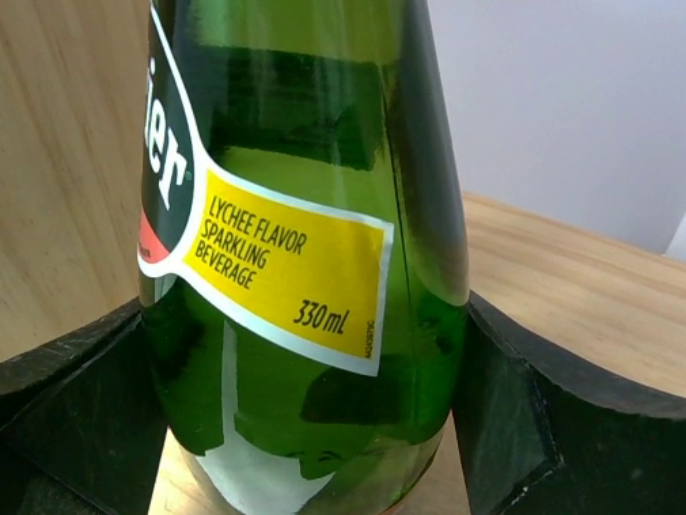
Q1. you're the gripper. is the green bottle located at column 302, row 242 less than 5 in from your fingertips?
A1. Yes.

